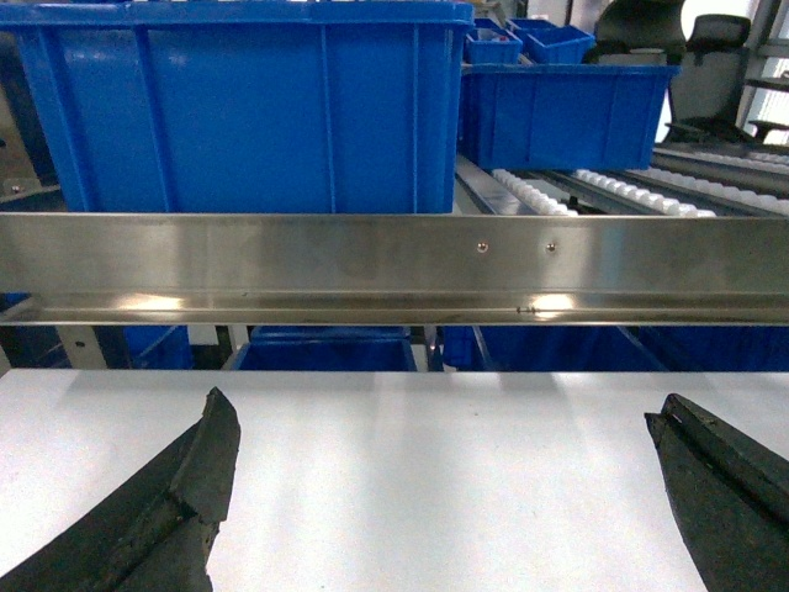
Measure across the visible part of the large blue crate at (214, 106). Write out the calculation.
Physical size ≈ 32.6 cm
Endpoints: (36, 106), (457, 106)
Apparent size = 457 - 36 = 421 px
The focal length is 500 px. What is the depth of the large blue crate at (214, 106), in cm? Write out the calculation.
Depth = focal length × physical size / apparent size = 500 × 32.6 / 421 = 38.7 cm
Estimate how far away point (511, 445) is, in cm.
43.8
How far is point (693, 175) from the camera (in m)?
0.911
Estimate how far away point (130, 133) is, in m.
0.384
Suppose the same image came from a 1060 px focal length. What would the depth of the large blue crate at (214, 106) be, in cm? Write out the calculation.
Depth = focal length × physical size / apparent size = 1060 × 32.6 / 421 = 82.1 cm
